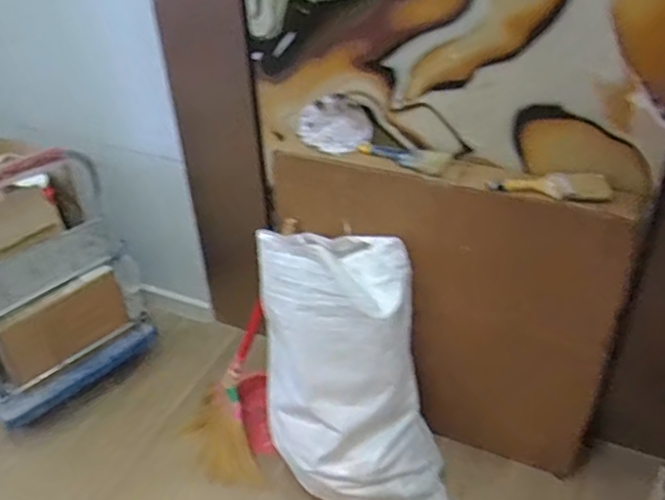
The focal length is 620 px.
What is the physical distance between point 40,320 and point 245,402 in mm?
604

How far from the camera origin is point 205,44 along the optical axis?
1.510 metres

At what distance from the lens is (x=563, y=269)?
1318mm

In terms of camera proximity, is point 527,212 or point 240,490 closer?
point 527,212

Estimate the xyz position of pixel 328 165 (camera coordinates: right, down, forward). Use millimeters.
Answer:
(-9, -204, 1478)

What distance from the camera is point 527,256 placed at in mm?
1355

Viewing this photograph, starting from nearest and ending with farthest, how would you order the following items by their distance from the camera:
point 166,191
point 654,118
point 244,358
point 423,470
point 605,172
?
point 654,118 → point 605,172 → point 423,470 → point 244,358 → point 166,191

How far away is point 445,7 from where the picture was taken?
1184 millimetres

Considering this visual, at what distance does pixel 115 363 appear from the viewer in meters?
1.899

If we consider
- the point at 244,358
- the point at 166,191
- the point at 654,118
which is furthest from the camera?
the point at 166,191

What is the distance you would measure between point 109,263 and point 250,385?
1.775ft

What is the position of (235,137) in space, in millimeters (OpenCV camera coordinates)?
(-253, -297, 1628)

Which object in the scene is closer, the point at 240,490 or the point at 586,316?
the point at 586,316

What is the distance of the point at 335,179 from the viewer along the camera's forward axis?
58.77 inches

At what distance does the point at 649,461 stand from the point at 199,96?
1.505 m

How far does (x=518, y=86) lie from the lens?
1.204 metres

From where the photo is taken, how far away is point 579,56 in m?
1.096

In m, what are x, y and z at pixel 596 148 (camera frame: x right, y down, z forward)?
(0.533, -0.205, 1.202)

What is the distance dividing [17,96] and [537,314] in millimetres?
1784

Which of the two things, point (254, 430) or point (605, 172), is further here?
point (254, 430)

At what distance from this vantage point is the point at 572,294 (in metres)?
1.354

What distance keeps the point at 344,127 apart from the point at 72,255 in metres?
0.841

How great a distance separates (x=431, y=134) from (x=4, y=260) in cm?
109.3
